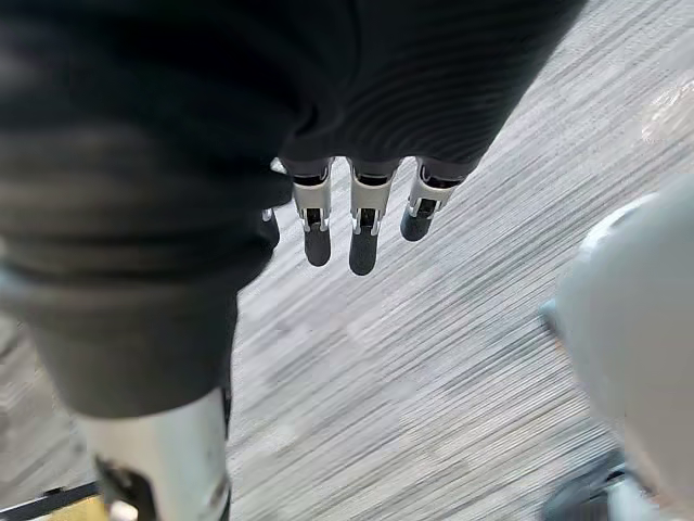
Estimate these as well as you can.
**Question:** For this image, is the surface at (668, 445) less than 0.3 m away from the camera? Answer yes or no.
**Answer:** yes

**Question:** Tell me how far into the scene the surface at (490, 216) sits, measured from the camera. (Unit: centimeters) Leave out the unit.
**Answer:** 52.7

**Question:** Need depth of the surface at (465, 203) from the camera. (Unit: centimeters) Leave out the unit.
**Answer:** 54.6

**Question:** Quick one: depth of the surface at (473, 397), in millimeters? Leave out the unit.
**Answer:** 504

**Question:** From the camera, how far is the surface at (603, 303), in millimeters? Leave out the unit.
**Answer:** 196

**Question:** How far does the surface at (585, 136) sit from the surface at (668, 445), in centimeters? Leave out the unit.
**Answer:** 48.0

